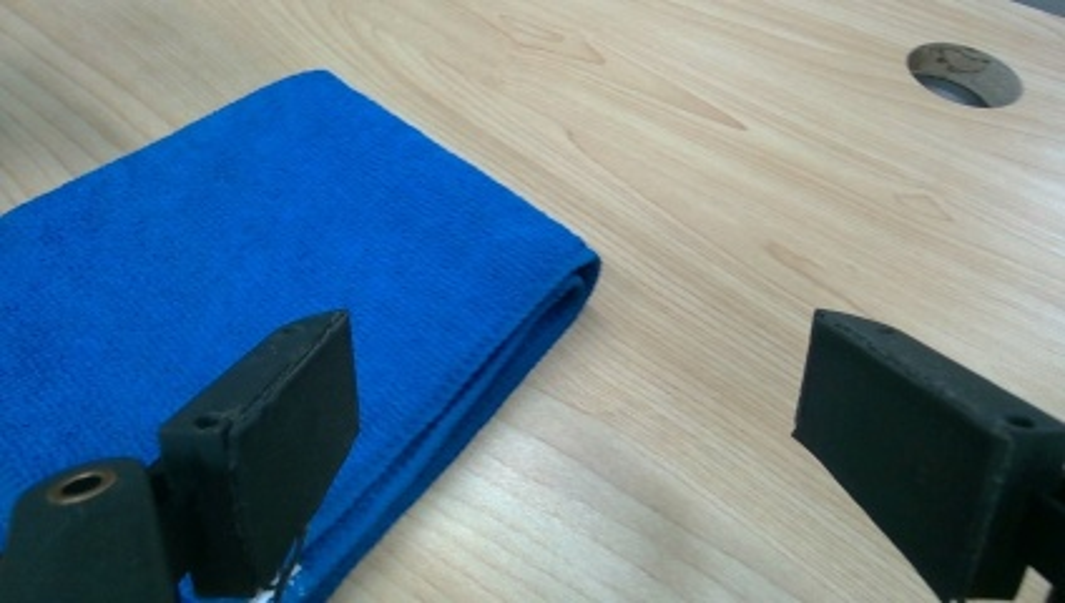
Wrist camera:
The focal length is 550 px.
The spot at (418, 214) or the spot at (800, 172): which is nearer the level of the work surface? spot at (800, 172)
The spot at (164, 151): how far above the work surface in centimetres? 2.6
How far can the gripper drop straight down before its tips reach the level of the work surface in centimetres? 5.4
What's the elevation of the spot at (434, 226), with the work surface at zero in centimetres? 2.5
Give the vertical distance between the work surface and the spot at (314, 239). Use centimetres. 2.0
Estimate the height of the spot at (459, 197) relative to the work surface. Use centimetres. 2.7
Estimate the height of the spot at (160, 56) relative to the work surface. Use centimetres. 0.0
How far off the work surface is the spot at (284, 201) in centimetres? 2.2
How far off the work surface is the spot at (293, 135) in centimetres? 2.7
